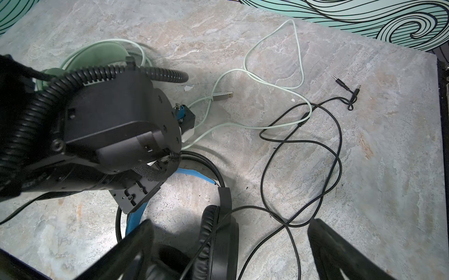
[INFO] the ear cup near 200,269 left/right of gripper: left
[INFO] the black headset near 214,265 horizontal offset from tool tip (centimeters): 1.9 left
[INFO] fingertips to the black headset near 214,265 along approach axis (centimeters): 4.4
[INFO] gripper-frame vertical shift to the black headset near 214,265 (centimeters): 13.0 down
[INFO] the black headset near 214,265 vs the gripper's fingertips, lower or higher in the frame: lower
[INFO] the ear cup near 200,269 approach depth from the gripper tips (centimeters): 4.4
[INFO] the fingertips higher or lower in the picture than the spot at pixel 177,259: higher
